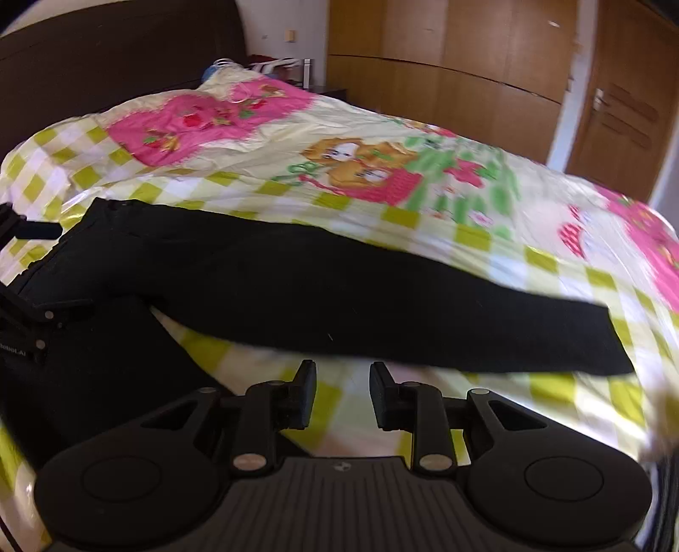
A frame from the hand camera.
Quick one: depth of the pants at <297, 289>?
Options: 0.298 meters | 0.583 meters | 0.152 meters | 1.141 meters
0.298 meters
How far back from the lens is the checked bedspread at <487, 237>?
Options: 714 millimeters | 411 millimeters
411 millimeters
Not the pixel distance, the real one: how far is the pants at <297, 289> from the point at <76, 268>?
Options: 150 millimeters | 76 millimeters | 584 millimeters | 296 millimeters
296 millimeters
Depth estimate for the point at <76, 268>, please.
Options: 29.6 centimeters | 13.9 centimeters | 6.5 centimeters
29.6 centimeters
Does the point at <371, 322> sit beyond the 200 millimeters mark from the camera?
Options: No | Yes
Yes
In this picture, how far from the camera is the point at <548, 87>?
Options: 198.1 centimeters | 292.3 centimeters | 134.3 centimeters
134.3 centimeters
